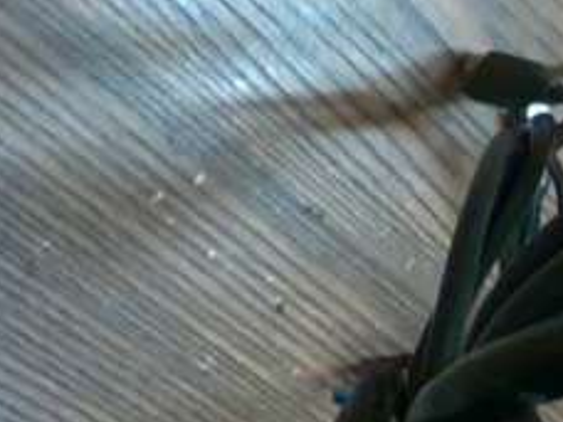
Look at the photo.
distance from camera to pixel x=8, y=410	21cm.
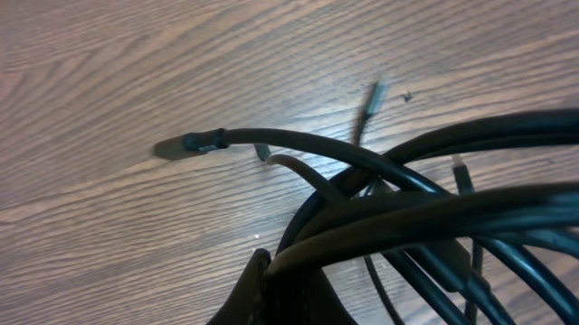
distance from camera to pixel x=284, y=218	23cm.
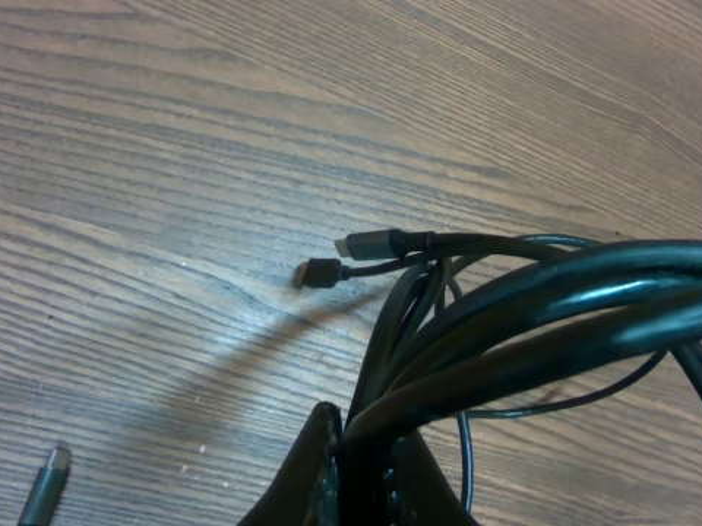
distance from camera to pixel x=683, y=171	37cm.
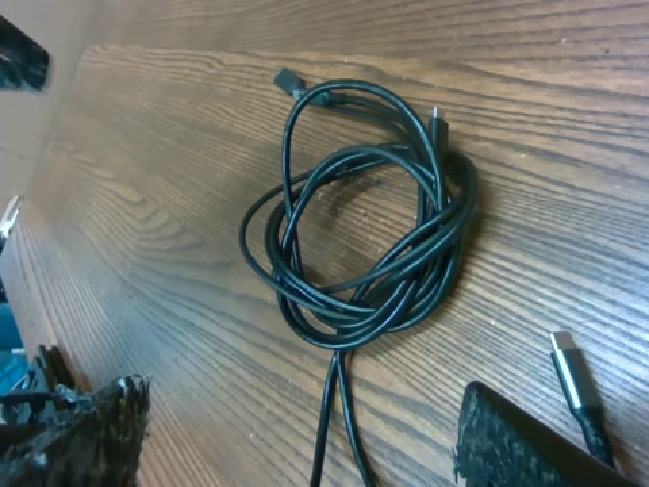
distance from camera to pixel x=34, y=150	76cm.
